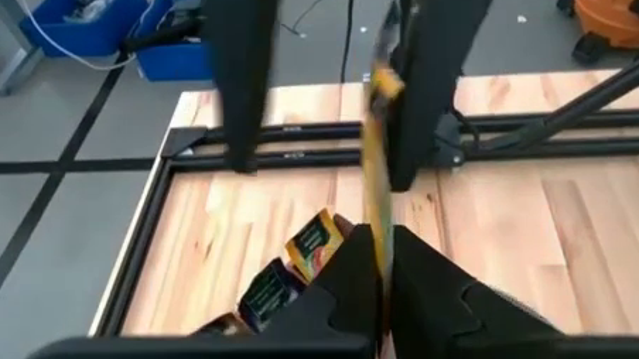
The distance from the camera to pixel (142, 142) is 6.7 feet.
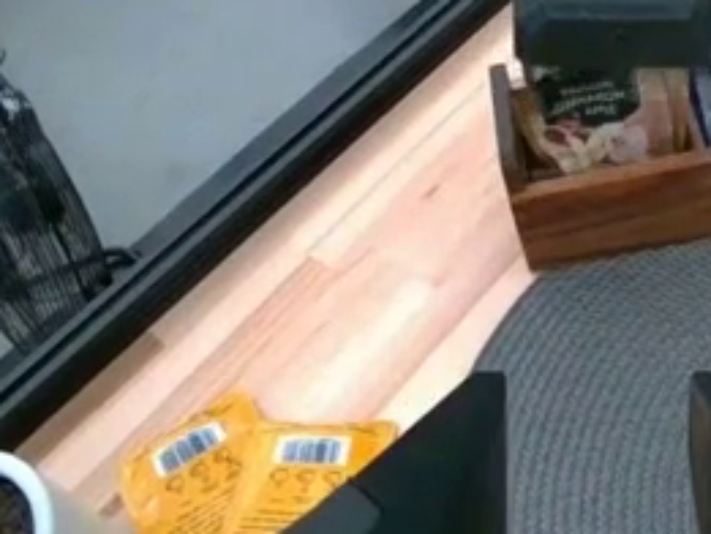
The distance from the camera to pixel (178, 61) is 7.0 feet.
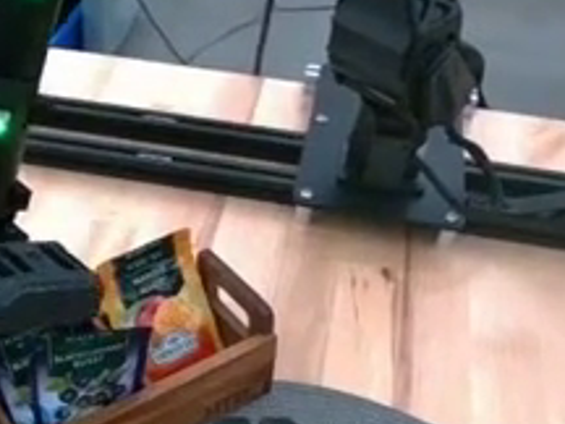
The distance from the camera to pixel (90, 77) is 2.6 feet.
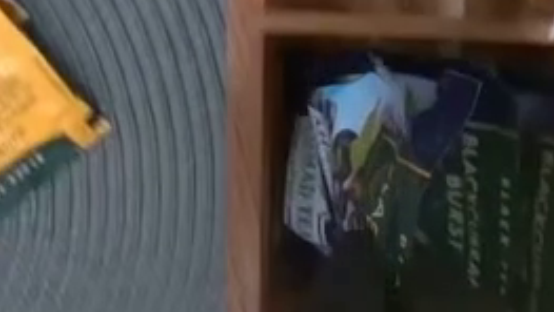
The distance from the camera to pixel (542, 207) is 0.4 feet.
